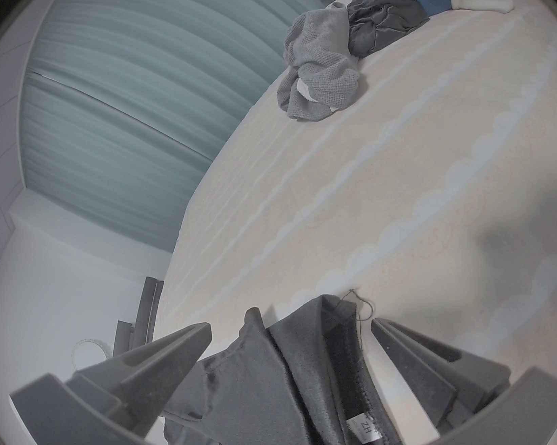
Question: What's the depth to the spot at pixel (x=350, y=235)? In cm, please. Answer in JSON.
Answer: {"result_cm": 12.4}

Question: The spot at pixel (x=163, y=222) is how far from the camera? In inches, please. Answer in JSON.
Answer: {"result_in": 79.2}

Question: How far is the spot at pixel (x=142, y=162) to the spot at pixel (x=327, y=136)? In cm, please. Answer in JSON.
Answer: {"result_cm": 184.6}

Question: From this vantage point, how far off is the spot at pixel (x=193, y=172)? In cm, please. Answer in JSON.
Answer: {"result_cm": 154.6}

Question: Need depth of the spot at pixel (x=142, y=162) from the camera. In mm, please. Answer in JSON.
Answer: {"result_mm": 1374}

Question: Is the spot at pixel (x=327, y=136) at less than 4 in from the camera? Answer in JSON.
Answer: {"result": false}

